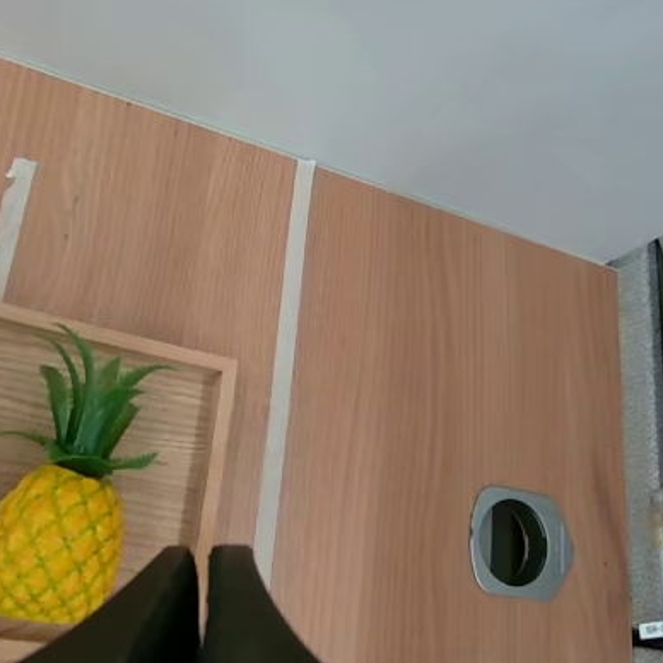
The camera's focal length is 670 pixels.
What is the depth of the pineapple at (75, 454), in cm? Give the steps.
Real size ≈ 11.4 cm
Edge pixels: (23, 616), (106, 361)
Size in the image = sqrt((106 - 23)^2 + (616 - 361)^2) = 268 px
Depth = focal length * real size / size in the image = 670 * 11.4 / 268 = 28.5 cm
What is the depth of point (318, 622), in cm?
36.8
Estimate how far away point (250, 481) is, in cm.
37.2
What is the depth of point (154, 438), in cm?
34.9
